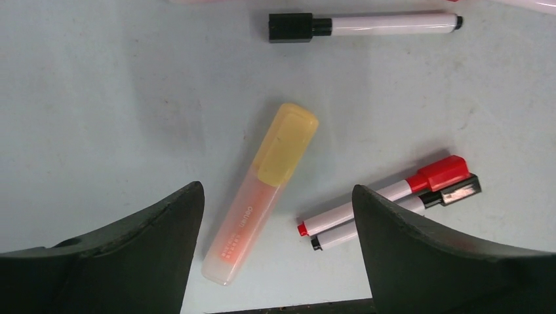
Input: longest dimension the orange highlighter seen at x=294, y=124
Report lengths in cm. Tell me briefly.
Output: close to 11.9 cm
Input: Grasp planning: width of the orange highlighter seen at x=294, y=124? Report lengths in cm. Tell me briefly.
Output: About 2.3 cm across.
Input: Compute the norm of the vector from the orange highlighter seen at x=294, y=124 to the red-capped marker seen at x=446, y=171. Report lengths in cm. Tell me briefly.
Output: Around 9.3 cm.
